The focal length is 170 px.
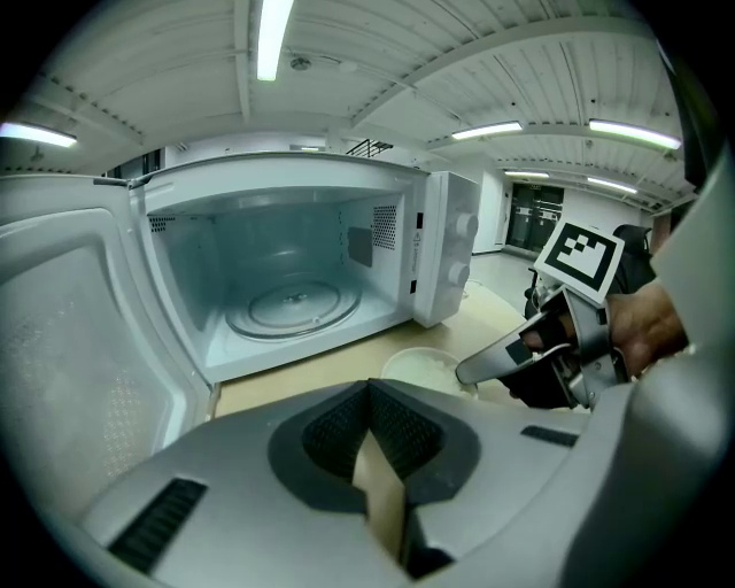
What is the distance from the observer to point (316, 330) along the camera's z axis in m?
0.233

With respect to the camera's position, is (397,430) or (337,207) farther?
(337,207)

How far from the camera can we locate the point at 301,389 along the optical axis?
19.9 centimetres

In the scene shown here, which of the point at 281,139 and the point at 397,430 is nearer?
the point at 397,430

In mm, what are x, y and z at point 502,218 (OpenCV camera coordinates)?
(4668, -2538, 4787)

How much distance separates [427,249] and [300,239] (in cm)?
30.5

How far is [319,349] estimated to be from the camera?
9.20 inches

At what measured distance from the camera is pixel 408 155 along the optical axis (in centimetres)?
447.7

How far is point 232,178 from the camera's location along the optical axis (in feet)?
0.372

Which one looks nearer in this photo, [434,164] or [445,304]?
[445,304]

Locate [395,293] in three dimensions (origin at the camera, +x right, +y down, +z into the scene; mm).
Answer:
(48, 1, 274)

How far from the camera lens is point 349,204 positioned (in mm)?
348

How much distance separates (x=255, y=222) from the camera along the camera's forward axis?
33.6 centimetres

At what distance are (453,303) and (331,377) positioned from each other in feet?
0.790

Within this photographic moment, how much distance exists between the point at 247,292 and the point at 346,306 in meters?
0.229

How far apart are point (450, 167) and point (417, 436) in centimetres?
606.7

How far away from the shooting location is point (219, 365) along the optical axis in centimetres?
16.8
